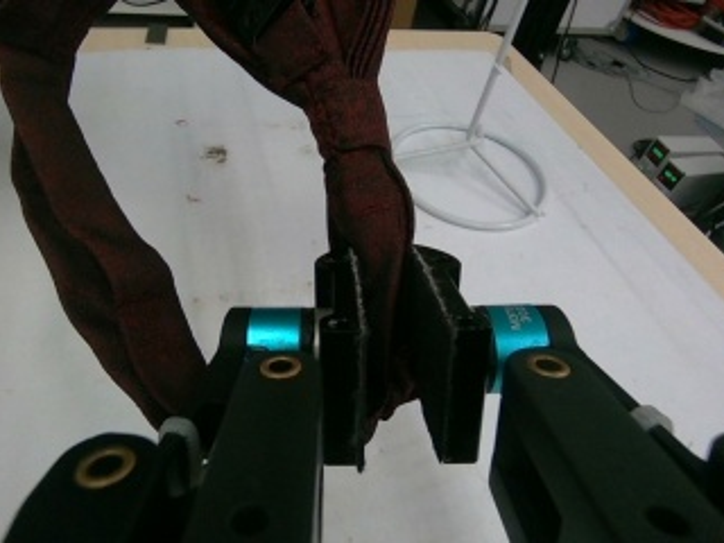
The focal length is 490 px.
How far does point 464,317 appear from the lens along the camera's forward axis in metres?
0.078

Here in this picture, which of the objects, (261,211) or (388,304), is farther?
(261,211)

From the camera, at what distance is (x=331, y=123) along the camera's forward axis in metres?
0.087

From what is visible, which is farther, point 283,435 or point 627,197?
point 627,197

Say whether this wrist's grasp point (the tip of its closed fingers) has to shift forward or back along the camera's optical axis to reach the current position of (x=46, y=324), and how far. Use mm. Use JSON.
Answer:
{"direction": "forward", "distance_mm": 149}

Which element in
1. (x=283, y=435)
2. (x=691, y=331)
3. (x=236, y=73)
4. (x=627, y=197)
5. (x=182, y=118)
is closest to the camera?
(x=283, y=435)

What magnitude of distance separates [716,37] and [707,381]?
9.308 feet

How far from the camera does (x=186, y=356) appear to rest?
0.313ft

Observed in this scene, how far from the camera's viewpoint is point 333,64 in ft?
0.285

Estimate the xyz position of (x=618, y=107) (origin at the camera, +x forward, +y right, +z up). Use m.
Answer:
(2.104, 1.065, 0.684)

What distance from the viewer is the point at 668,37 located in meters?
2.446

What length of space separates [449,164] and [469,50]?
0.786 ft

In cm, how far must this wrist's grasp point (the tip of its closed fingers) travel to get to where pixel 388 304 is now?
2.2

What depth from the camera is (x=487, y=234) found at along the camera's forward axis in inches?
14.80

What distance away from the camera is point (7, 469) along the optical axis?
0.211 m

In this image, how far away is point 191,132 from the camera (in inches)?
15.64

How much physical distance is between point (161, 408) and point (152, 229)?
0.830 ft

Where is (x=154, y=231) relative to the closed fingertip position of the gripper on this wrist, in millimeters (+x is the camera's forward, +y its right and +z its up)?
(207, -140, 35)

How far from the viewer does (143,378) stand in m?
0.094

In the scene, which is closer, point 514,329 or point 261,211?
point 514,329

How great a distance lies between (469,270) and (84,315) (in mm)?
283

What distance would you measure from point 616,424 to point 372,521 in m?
0.194

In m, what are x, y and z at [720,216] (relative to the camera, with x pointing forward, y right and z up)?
(1.402, 0.982, 0.152)

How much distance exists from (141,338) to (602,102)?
237.5 centimetres

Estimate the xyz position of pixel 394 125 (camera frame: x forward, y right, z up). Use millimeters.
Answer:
(456, 30, 135)

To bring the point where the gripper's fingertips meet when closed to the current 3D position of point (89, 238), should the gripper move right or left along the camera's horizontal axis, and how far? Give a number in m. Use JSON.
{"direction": "left", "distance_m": 0.055}

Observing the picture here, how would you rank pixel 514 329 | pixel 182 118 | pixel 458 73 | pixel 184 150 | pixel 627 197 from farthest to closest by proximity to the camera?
1. pixel 458 73
2. pixel 627 197
3. pixel 182 118
4. pixel 184 150
5. pixel 514 329
